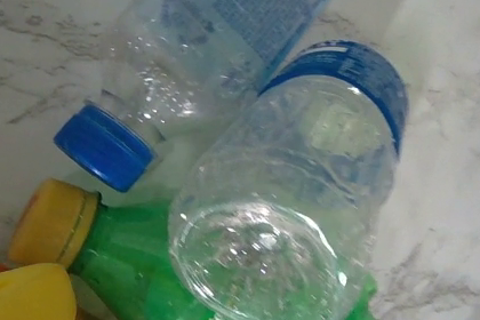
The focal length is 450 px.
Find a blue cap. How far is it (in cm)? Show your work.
Location: (96, 141)
Opposite edges: (69, 119), (140, 175)
Span in pixels = √((140 − 69)² + (175 − 119)²) = 90 px
Real span ≈ 3.1 cm
Depth = focal length × real span / span in pixels = 450 × 3.1 / 90 = 15.5 cm
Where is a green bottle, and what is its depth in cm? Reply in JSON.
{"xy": [113, 249], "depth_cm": 15.4}
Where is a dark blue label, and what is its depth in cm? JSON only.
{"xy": [352, 62], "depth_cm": 18.0}
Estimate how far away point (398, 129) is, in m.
0.179
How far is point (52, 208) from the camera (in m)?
0.145
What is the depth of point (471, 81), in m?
0.337
